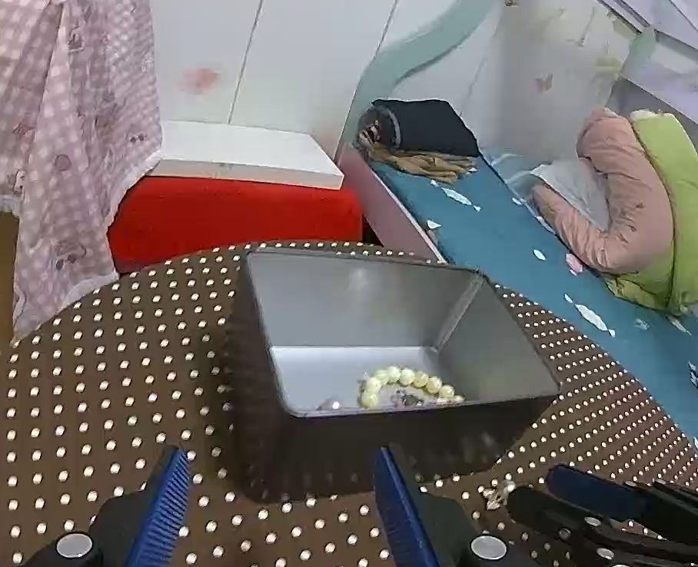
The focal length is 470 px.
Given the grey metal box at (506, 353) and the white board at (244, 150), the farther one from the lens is the white board.
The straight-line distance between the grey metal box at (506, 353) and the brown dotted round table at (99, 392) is 214 mm.
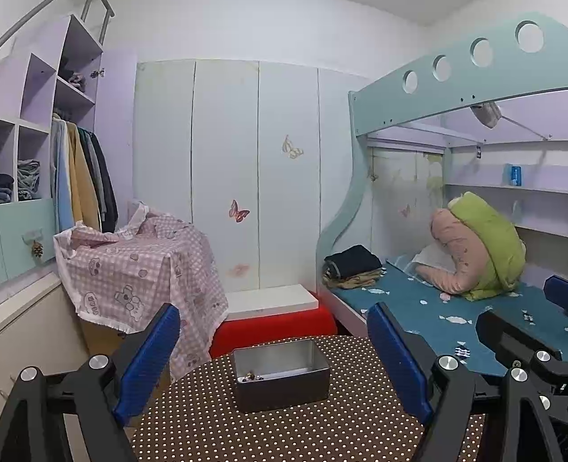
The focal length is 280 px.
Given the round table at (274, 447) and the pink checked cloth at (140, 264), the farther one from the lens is the pink checked cloth.
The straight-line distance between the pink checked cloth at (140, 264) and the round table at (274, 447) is 740 mm.
